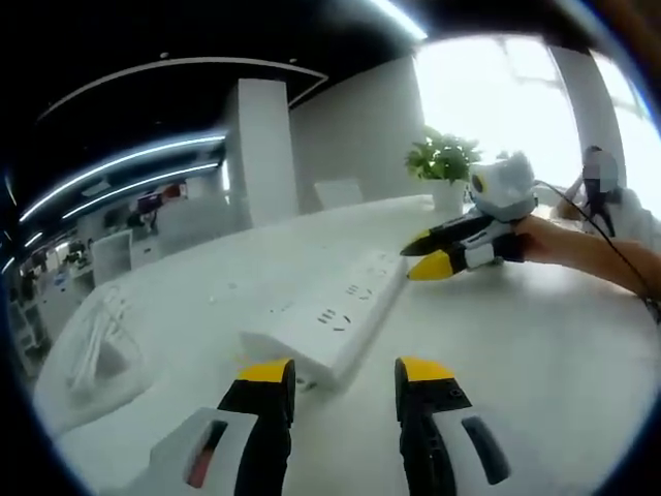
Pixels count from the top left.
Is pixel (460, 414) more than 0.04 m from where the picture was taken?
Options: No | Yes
Yes
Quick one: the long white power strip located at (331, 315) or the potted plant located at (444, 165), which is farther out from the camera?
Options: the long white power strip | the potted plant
the potted plant
